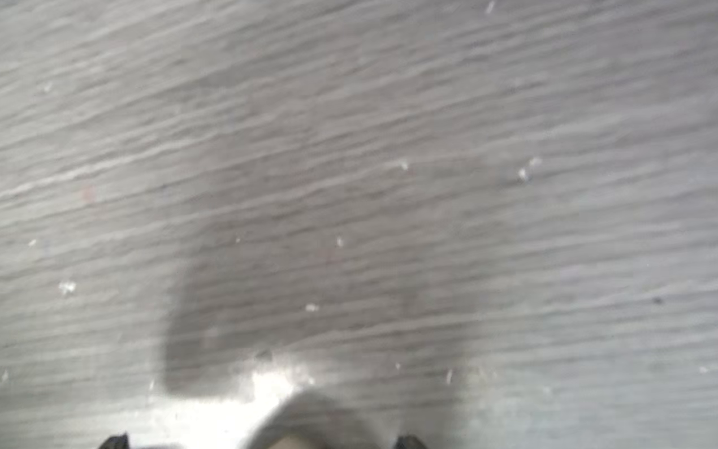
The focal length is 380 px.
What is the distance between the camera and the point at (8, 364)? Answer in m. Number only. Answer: 0.094
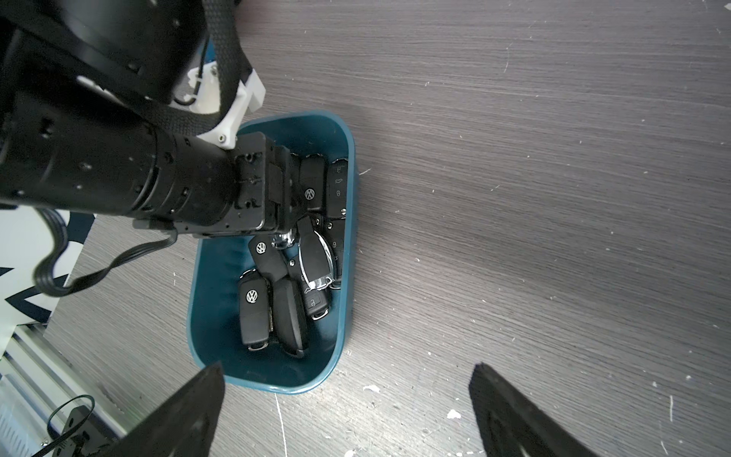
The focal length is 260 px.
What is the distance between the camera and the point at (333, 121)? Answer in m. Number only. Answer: 0.255
